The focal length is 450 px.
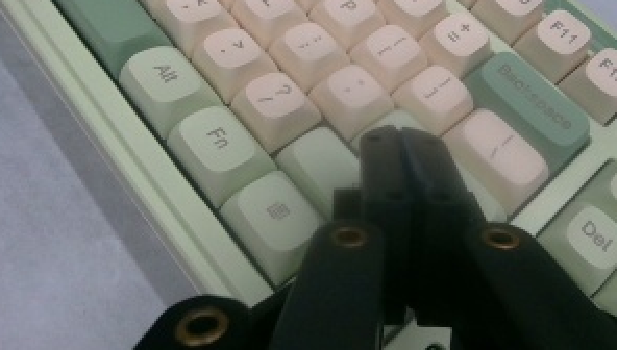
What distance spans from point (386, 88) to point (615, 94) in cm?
6.6

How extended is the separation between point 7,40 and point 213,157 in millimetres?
95

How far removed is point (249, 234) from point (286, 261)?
0.034 ft

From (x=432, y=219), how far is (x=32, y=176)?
112mm

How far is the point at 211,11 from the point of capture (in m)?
0.128

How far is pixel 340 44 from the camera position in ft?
0.432

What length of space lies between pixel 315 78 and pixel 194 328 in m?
0.078

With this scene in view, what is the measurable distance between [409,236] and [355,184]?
0.074 ft

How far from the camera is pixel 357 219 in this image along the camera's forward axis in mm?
76

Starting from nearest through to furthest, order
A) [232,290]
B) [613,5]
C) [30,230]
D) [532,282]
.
[532,282]
[232,290]
[30,230]
[613,5]

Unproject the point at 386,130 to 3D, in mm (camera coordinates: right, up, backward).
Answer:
(18, 10, -104)

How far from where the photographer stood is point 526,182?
11.0 cm

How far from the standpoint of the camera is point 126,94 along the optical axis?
0.406ft

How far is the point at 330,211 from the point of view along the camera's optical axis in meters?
0.102

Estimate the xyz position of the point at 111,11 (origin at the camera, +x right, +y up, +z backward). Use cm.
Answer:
(-5.3, 4.4, -12.7)

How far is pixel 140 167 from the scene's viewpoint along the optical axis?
0.115m

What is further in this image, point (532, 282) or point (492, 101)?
point (492, 101)

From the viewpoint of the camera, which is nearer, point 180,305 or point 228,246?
point 180,305

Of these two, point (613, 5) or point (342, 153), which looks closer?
point (342, 153)

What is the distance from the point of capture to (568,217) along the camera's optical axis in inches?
4.28

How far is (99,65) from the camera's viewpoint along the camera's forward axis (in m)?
0.126

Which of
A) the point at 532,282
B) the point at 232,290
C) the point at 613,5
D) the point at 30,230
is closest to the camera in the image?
the point at 532,282

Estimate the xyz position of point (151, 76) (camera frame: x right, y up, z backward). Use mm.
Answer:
(-39, 25, -117)
